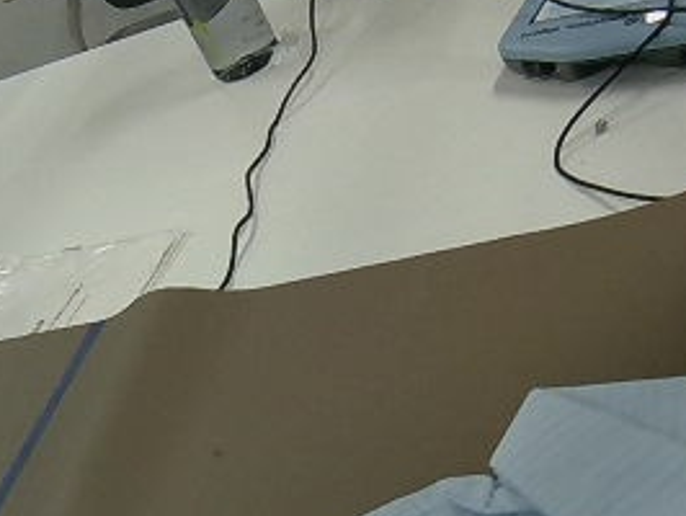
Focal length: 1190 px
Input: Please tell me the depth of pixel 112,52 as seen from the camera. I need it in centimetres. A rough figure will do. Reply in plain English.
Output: The camera sees pixel 112,52 at a depth of 135 centimetres.
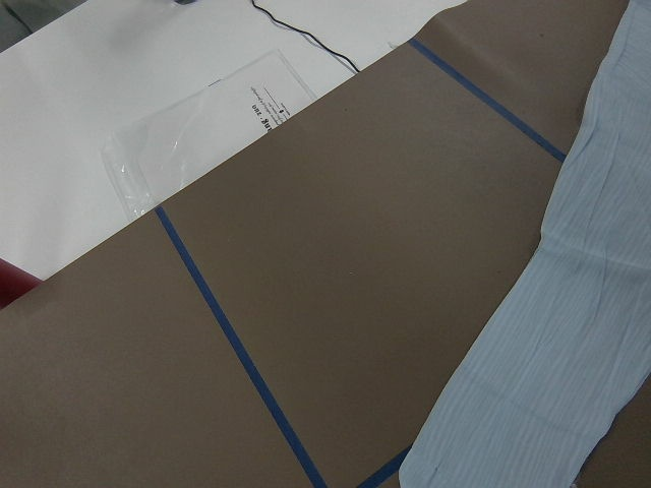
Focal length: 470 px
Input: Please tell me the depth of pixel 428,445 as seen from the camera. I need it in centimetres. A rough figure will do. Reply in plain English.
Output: The camera sees pixel 428,445 at a depth of 42 centimetres.
